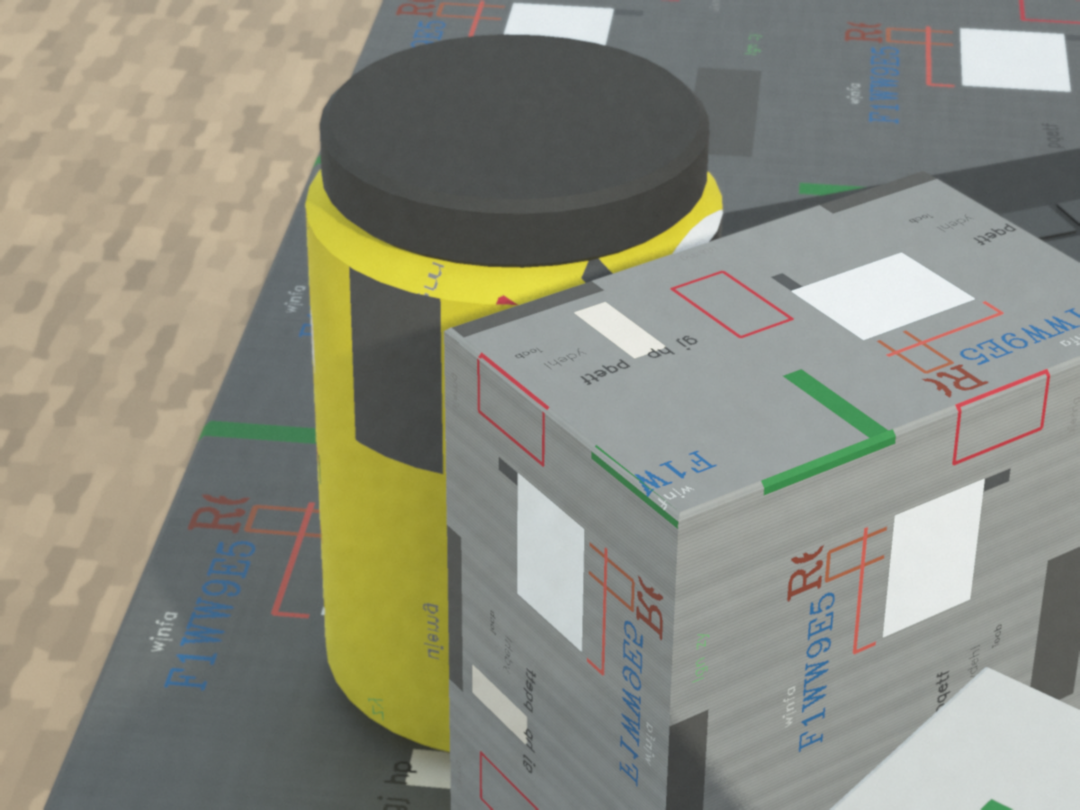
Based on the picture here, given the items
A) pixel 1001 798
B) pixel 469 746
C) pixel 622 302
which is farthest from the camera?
pixel 469 746

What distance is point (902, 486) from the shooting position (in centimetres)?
38.0

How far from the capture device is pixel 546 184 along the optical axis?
19.55 inches

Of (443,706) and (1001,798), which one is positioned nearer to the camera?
(1001,798)

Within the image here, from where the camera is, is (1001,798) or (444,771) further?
(444,771)

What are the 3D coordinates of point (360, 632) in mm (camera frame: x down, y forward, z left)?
(49, 560, 39)

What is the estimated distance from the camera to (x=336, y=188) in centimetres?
51.2

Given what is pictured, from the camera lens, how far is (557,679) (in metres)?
0.400

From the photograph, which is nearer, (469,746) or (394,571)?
(469,746)

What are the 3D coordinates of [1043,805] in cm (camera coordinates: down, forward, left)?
(3.9, 25.2, -4.9)

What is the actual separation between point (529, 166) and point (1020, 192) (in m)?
0.300

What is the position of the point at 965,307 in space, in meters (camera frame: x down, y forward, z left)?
(-0.015, 0.403, -0.066)

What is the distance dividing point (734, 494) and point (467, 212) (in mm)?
146

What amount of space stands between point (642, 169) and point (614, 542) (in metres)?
0.145

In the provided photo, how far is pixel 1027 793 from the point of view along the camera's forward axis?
0.831ft

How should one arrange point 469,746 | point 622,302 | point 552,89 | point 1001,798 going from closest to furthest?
point 1001,798
point 622,302
point 469,746
point 552,89

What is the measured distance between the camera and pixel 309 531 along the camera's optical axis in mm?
639

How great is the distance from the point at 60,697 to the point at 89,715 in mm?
1531

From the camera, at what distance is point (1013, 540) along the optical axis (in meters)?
0.402

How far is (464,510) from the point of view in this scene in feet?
1.345

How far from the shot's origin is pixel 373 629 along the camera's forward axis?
55.5 centimetres

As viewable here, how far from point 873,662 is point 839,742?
0.014 m

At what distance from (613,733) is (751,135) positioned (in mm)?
456
